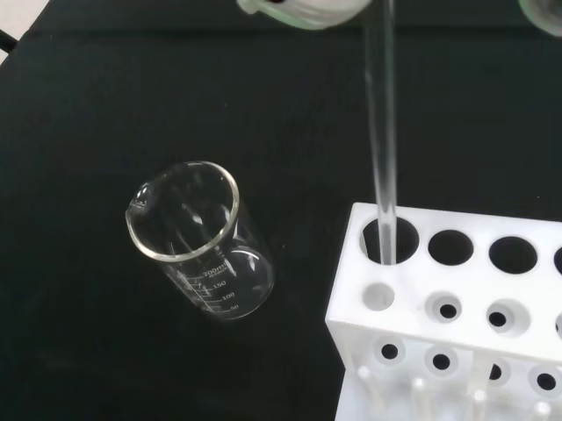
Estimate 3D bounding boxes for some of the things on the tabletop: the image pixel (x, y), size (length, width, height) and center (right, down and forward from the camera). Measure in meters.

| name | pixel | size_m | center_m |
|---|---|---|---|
| clear glass beaker | [190, 219] | [0.069, 0.066, 0.099] | [-0.046, 0.025, 0.355] |

